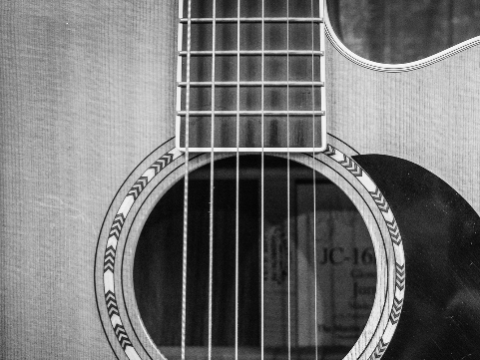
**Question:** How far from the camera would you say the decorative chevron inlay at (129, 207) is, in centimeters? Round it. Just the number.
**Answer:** 40

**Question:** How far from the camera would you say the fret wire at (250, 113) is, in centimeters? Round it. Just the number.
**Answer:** 40

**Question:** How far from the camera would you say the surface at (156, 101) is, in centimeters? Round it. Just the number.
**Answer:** 41

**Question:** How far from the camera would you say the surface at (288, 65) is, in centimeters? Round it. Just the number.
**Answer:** 40

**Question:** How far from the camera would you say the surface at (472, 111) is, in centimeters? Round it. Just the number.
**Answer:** 41

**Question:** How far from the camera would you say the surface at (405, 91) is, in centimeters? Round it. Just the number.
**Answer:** 41

